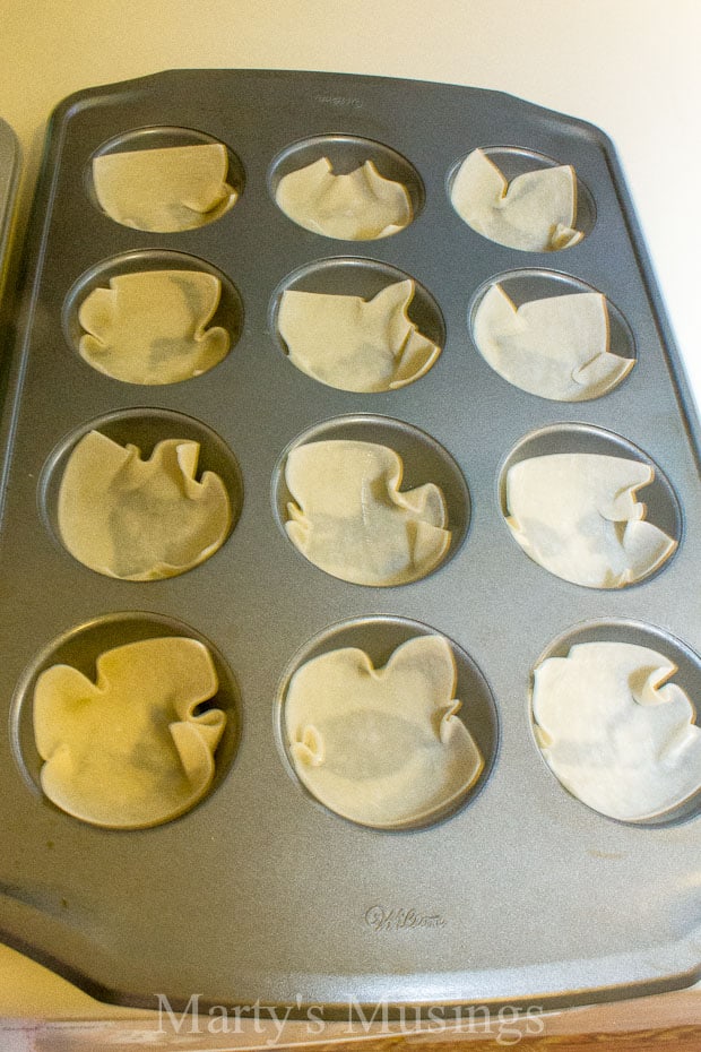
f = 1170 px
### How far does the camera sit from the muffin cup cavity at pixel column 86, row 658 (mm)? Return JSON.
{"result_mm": 384}

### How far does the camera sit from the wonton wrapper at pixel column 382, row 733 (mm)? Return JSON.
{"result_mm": 391}

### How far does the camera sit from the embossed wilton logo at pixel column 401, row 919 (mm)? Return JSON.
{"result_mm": 337}

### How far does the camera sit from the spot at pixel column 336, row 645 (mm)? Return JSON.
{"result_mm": 391}

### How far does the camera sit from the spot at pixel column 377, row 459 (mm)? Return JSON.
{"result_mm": 444}

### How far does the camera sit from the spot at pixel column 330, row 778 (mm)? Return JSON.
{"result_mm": 374}

